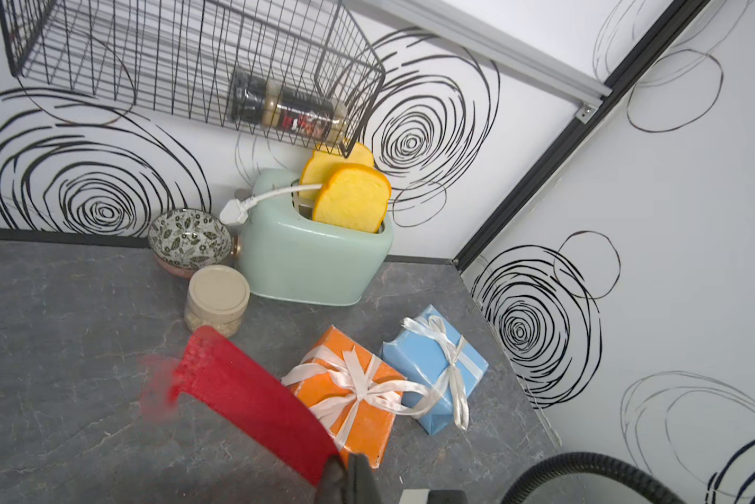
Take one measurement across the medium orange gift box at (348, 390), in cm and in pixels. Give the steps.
Actual size ≈ 13.7 cm
Edge pixels: (307, 353), (391, 428)
Size in the image = √((391 − 307)² + (428 − 353)²) = 113 px
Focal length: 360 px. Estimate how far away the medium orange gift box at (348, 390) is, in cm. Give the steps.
Distance = focal length × actual size ÷ size in the image = 360 × 13.7 ÷ 113 = 43.6 cm
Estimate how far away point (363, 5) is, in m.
0.44
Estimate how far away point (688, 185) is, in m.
0.54
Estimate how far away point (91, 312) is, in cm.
47.0
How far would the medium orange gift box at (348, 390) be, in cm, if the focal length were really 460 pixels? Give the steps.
Distance = focal length × actual size ÷ size in the image = 460 × 13.7 ÷ 113 = 55.8 cm
